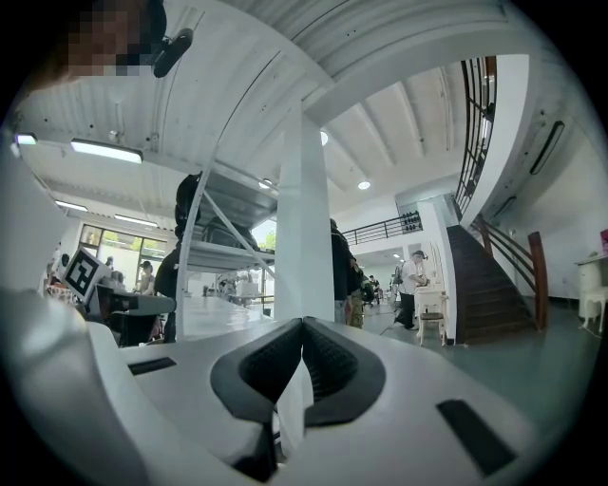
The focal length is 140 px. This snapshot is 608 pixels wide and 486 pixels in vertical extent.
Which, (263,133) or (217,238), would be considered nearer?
(217,238)

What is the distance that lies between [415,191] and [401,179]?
0.820 m

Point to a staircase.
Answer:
(493, 284)

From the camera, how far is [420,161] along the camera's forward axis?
15.564 feet

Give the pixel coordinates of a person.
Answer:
(414, 278)

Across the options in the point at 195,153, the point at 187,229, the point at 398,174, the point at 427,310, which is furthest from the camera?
the point at 398,174

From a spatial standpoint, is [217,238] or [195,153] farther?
[195,153]

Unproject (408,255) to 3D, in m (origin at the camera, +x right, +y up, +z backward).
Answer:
(4.200, -0.424, -5.029)

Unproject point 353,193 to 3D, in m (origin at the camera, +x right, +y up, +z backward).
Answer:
(2.557, 2.682, -6.875)

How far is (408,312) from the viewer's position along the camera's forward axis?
2.349 m

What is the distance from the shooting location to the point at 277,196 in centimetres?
87.4

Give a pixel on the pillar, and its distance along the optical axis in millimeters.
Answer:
(305, 219), 697 millimeters

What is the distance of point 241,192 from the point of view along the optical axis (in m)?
0.881

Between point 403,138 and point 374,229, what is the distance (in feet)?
13.004

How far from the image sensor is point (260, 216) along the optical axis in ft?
4.086

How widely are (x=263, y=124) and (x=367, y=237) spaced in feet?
20.224

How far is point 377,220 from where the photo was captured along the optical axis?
6.128m

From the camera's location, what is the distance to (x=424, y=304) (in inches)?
72.77

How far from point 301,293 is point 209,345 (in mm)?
556

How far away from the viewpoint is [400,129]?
3672 millimetres
